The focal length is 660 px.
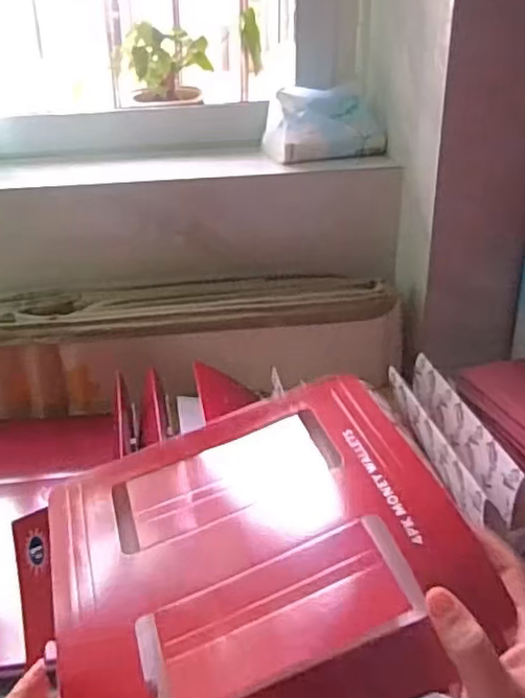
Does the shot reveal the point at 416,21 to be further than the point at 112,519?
Yes

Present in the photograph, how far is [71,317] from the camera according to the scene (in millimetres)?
696

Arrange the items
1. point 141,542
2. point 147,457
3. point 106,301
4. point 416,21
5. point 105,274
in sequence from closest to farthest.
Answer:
point 141,542 < point 147,457 < point 416,21 < point 106,301 < point 105,274

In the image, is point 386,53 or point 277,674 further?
point 386,53

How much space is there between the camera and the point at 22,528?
46.0 cm

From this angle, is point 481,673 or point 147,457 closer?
point 481,673

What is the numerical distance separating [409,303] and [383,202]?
0.718 feet

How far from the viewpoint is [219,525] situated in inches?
16.77

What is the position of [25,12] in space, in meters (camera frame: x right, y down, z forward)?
(-0.383, -0.544, 0.967)

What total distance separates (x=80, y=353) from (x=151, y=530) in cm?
30.5

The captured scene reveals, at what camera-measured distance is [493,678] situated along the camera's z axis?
0.336 metres

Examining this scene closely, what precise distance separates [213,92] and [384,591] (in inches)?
35.79

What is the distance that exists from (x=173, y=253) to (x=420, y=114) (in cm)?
44.8

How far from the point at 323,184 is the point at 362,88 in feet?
0.538

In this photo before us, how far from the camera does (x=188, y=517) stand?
1.420 feet

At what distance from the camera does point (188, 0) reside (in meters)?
0.998

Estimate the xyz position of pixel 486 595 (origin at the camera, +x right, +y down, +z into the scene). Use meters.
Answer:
(0.114, 0.122, 0.370)

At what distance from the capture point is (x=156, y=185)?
3.105ft

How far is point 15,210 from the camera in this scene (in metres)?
0.880

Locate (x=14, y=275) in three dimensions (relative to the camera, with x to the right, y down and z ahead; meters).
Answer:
(-0.353, -0.108, 0.906)

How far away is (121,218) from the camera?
94.7 centimetres

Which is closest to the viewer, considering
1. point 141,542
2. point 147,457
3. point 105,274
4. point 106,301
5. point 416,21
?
point 141,542

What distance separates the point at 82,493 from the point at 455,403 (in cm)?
33.6
